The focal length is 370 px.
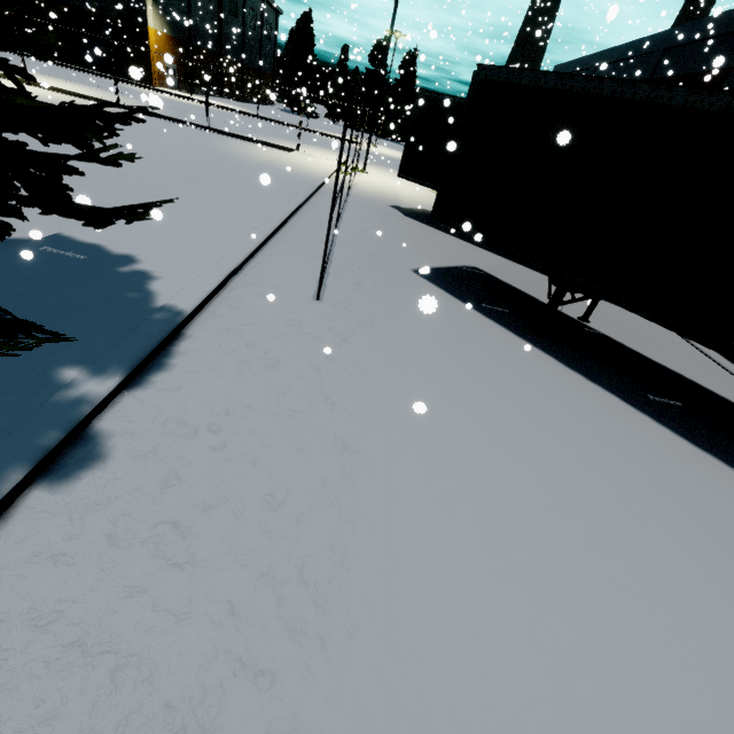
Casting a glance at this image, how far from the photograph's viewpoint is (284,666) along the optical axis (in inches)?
88.7

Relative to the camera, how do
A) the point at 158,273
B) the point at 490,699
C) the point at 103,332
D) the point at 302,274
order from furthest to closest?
the point at 302,274 > the point at 158,273 > the point at 103,332 > the point at 490,699

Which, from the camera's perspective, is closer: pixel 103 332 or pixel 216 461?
pixel 216 461

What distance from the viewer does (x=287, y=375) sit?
454 cm

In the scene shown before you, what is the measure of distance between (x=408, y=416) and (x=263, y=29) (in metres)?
90.2

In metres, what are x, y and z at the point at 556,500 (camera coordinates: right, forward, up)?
(2.07, 4.00, -1.46)

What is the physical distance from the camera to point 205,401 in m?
3.89

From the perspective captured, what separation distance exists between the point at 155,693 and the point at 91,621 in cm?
60

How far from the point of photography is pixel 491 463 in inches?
167

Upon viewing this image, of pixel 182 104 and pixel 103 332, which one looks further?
pixel 182 104

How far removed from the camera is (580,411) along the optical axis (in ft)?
18.5

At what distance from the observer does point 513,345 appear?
23.0ft

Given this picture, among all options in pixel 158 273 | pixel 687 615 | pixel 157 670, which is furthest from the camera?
pixel 158 273

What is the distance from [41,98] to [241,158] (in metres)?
11.0

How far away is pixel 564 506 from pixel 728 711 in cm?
171

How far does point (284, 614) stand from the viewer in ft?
8.16

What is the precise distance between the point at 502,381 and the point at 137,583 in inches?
204

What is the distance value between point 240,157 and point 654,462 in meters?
18.6

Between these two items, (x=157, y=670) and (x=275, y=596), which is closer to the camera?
(x=157, y=670)

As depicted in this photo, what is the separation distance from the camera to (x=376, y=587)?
2852 millimetres

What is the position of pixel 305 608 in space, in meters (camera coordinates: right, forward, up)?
(-0.43, 2.55, -1.68)

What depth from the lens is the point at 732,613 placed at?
336cm

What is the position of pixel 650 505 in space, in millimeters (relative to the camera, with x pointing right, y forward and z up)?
(3314, 4285, -1614)
